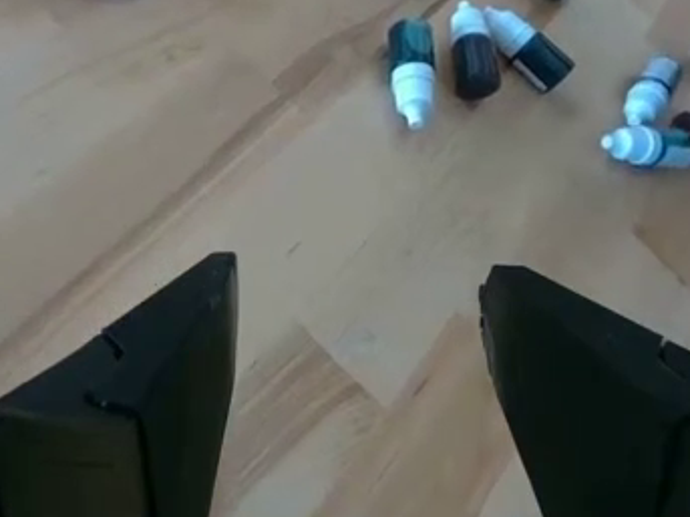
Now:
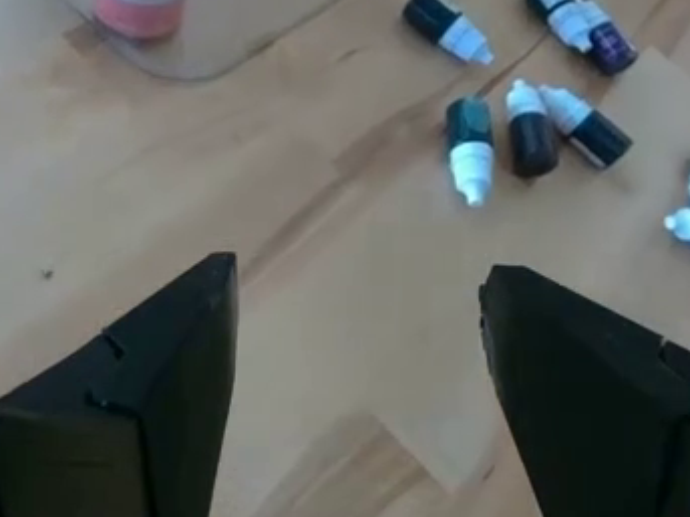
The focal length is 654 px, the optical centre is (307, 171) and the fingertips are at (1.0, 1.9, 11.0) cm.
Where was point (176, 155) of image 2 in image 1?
[105, 75]
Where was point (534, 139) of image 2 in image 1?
[476, 61]
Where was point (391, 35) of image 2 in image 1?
out of view
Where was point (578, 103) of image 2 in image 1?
[522, 25]
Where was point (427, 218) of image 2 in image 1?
[367, 139]
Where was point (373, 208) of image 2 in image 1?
[312, 128]
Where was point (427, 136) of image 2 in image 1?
[369, 56]
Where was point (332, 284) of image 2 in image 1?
[271, 205]
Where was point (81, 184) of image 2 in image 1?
[4, 104]
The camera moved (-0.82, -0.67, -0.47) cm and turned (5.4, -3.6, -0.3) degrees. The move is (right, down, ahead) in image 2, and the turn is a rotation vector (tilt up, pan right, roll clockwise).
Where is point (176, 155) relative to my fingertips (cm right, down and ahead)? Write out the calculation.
In image 1: (105, 75)
Lens distortion: small
Corrected for the turn = (105, 75) rotated by (-5.4, 3.6, 0.3) degrees = (151, 137)
Parallax in x = 151 - 176 = -25 px
Pixels from centre = 151 - 307 = -156 px
Depth = (focal length * move right - pixels from centre * move ahead) / parallax = (654 * (-0.82) - (-156) * (-0.47)) / (-25) = (-536.28 - 73.32) / (-25) = -609.6 / (-25) = 24.4 cm
Right of the camera = (x - centre x) * depth / focal length = (176 - 307) * 24.4 / 654 = -4.9 cm
Down from the camera = (y - centre y) * depth / focal length = (155 - 171) * 24.4 / 654 = -0.6 cm
Offset = (right, down, depth) - fingertips = (-4.9, -0.6, 24.4) - (1.0, 1.9, 11.0) = (-5.9, -2.5, 13.4) cm
Between the fingers? no
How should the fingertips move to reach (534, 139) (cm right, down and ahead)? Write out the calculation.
In image 1: (476, 61)
Lens distortion: small
Corrected for the turn = (476, 61) rotated by (-5.4, 3.6, 0.3) degrees = (519, 123)
Parallax in y = 123 - 139 = -16 px
Pixels from centre = 123 - 171 = -48 px
Depth = (focal length * move down - pixels from centre * move ahead) / parallax = (654 * (-0.67) - (-48) * (-0.47)) / (-16) = (-438.18 - 22.56) / (-16) = -460.74 / (-16) = 28.8 cm
Right of the camera = (x - centre x) * depth / focal length = (534 - 307) * 28.8 / 654 = 10.0 cm
Down from the camera = (y - centre y) * depth / focal length = (139 - 171) * 28.8 / 654 = -1.4 cm
Offset = (right, down, depth) - fingertips = (10.0, -1.4, 28.8) - (1.0, 1.9, 11.0) = (9.0, -3.3, 17.8) cm
Between the fingers? no
